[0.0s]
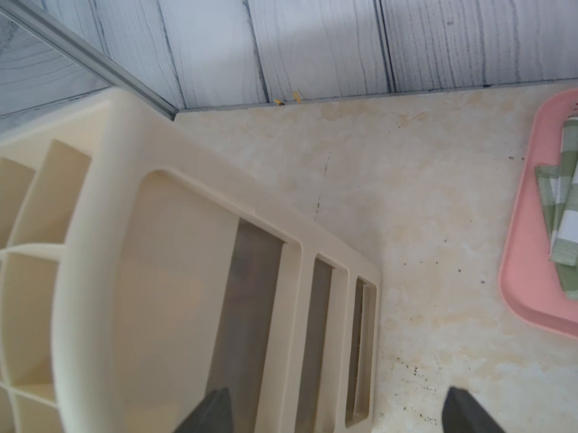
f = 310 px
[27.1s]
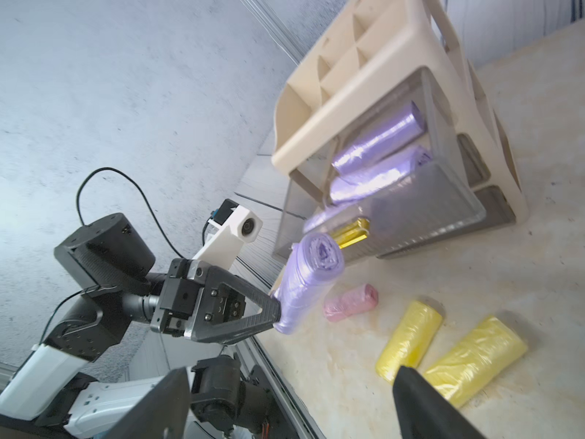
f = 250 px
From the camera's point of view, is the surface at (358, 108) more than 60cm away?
no
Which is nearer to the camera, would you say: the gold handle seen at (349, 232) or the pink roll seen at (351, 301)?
the gold handle
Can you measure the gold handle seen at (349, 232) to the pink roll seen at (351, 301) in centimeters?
21.4cm
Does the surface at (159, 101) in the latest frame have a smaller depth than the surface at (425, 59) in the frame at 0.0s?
no
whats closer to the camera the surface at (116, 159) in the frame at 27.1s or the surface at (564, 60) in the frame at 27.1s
the surface at (564, 60) in the frame at 27.1s
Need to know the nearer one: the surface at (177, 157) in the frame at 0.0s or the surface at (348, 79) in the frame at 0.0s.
the surface at (177, 157) in the frame at 0.0s
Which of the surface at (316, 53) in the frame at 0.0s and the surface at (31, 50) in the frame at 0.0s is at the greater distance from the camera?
the surface at (31, 50) in the frame at 0.0s
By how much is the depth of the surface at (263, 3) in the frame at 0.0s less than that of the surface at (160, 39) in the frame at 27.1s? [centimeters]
21.2cm
